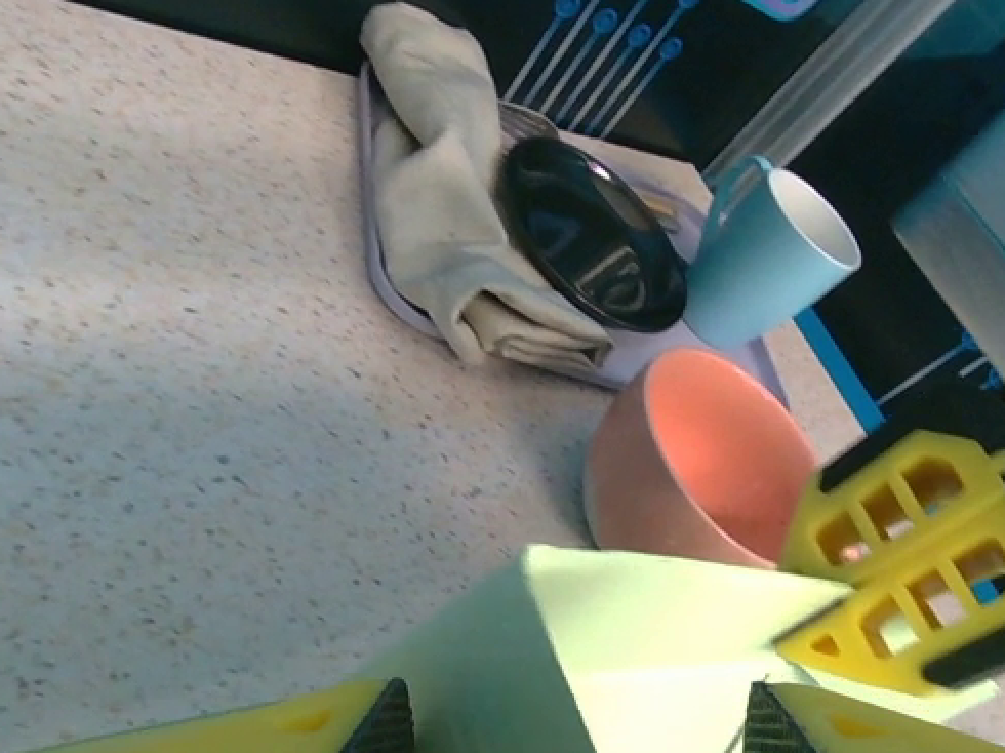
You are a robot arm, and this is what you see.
[request] Teleop here, how wide is the cup @ (780,247) so I can set the jaws?
[reply] About 4.4 inches across.
[request] What is the depth value of the cup @ (780,247)?
[reply] I'd estimate 19.0 inches.
[request] Compute the depth of the cloth in camera coordinates.
[reply] 14.3 inches.
